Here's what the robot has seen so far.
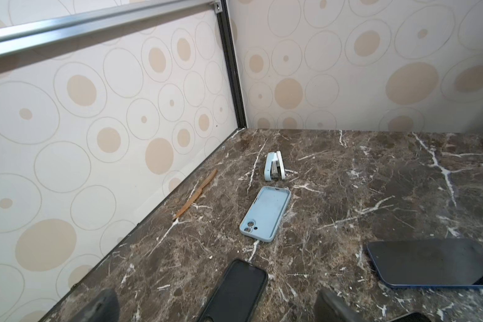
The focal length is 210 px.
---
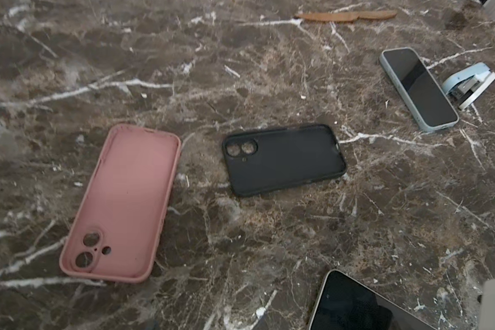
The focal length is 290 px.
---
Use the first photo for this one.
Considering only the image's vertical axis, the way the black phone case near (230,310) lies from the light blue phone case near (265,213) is down.
